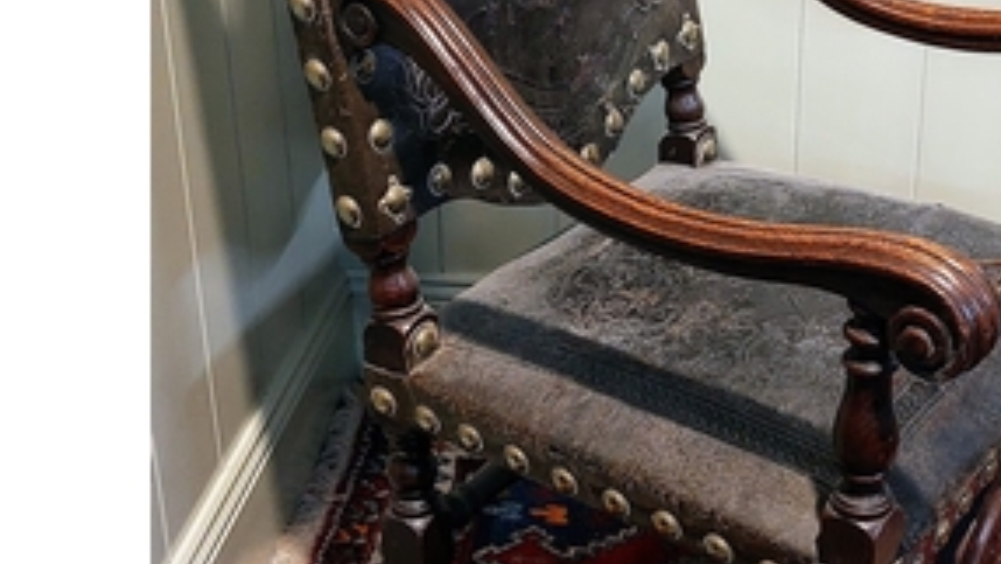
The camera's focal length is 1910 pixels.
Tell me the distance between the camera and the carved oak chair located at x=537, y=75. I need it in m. About 1.72 m from the camera.
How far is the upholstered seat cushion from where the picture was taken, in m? Looks like 1.61 m.
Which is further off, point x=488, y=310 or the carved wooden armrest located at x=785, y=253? That would be point x=488, y=310.
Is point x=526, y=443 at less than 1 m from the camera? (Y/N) N
